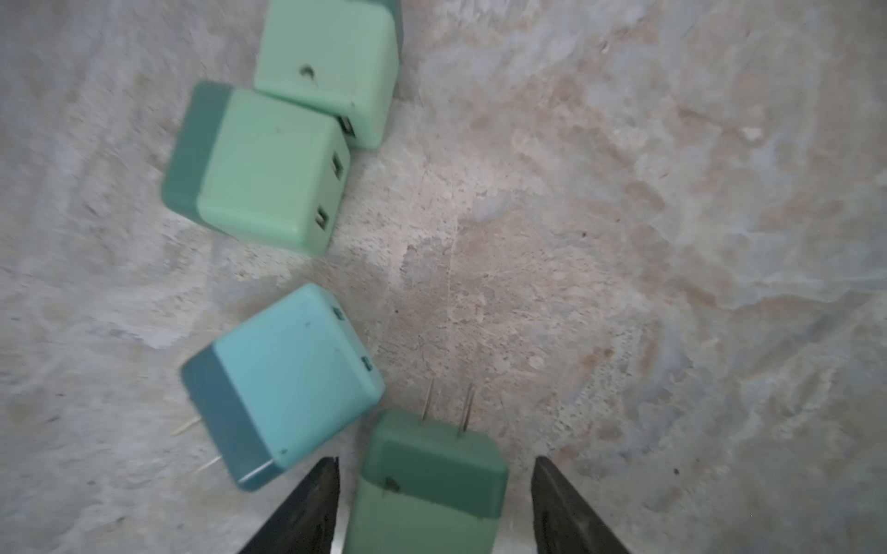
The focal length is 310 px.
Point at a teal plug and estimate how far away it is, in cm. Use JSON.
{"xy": [287, 379], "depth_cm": 8.8}
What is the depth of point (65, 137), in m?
0.12
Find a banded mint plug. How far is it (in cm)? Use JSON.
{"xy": [264, 167], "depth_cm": 9.5}
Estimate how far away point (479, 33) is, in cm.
13.1
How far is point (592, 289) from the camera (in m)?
0.12
